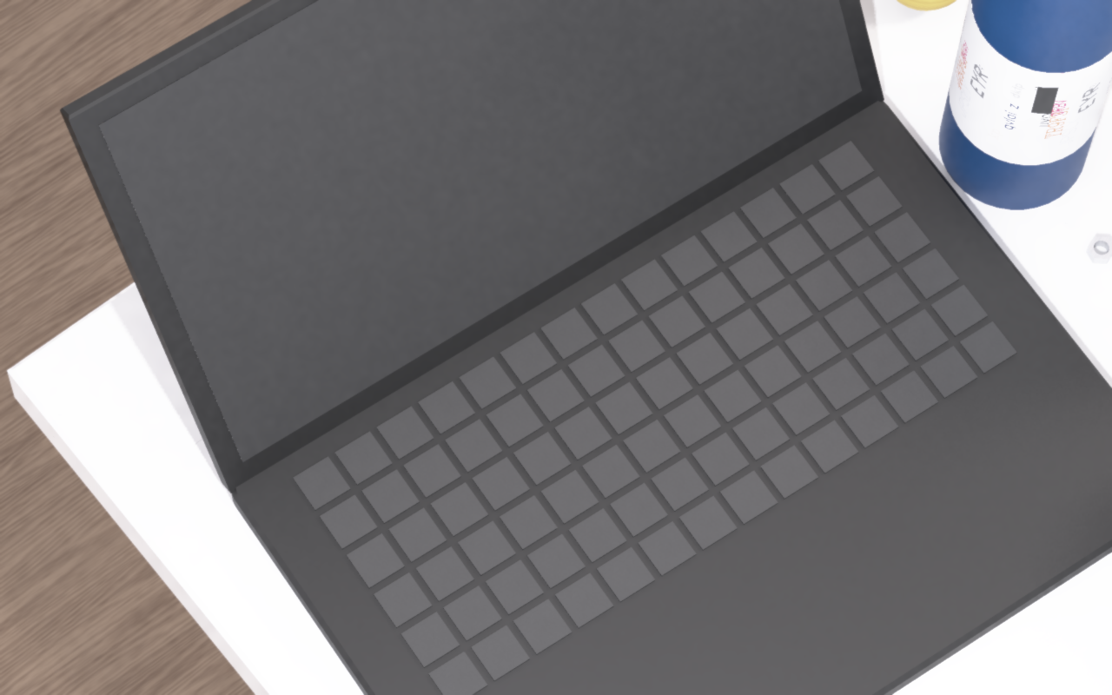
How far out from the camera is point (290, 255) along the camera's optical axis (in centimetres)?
142.1

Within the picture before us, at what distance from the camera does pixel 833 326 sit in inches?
58.84

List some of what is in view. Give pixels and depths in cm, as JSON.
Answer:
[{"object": "laptop", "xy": [599, 343], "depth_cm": 149.1}]

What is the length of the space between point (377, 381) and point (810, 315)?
0.563ft

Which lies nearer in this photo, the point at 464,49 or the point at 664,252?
the point at 464,49

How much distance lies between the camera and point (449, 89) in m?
1.420

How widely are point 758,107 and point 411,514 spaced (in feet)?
0.697

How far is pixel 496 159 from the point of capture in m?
1.449

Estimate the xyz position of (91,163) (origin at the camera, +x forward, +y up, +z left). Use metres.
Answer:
(1.355, 0.065, 0.164)

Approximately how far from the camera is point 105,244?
227.6 cm

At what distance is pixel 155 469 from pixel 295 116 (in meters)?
0.170

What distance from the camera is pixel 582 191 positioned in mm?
1479

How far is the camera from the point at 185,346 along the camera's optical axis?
141.7 cm

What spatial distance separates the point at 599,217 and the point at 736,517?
0.425 ft

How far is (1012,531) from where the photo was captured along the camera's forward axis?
57.54 inches

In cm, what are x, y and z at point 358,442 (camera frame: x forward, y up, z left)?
(147.1, -3.7, 7.6)
